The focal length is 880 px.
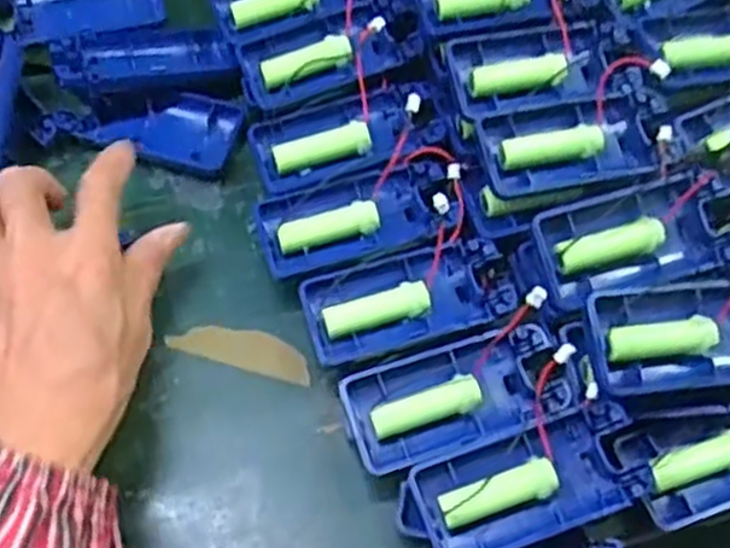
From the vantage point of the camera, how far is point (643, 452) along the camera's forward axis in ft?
1.280

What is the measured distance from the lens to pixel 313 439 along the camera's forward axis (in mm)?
393

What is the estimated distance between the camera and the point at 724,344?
391 mm

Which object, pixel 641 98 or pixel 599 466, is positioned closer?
pixel 599 466

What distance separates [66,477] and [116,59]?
0.814ft

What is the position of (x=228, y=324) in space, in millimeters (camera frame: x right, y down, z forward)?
(-66, 24, 420)

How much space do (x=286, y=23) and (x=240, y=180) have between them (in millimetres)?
86

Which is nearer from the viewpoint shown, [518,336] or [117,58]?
[518,336]

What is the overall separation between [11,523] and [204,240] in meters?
0.185

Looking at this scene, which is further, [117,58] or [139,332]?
[117,58]

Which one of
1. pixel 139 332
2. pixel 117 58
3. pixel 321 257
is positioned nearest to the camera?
pixel 139 332

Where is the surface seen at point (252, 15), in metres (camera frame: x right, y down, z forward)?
(-0.060, -0.137, 0.470)

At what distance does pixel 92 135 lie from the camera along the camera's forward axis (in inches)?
17.84

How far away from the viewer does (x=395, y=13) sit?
0.467 m

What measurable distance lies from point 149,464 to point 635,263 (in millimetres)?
235

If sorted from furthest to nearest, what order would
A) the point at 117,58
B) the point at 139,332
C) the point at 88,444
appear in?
the point at 117,58
the point at 139,332
the point at 88,444

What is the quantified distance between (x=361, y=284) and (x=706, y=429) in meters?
0.170

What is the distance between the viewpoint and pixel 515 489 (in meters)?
0.355

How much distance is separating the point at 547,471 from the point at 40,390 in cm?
20.1

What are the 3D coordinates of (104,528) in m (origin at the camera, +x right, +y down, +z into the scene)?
(-0.097, 0.094, 0.319)

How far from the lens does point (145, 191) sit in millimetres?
444

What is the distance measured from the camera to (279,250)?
408mm

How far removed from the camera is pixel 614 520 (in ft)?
1.232
